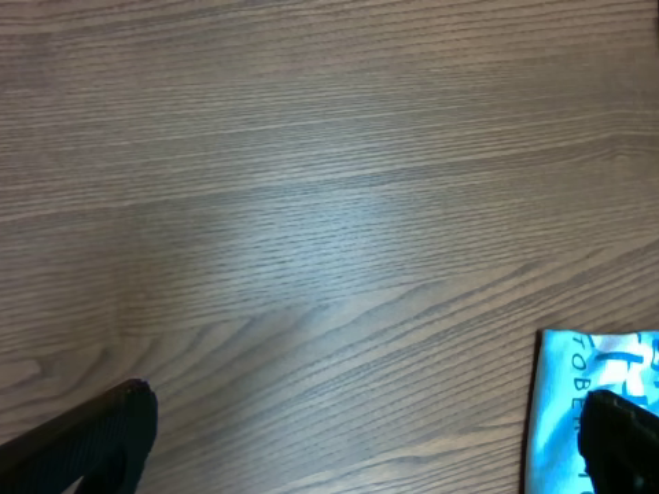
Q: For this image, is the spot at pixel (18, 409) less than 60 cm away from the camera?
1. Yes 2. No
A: 1
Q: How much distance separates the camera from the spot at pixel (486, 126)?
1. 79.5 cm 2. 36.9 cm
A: 2
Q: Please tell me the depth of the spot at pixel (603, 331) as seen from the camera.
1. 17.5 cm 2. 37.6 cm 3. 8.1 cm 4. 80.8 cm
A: 2
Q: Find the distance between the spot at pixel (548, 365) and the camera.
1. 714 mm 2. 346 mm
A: 2
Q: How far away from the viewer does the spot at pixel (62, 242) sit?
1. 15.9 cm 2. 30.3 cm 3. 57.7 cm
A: 2
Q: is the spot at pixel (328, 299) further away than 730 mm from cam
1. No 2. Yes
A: 1
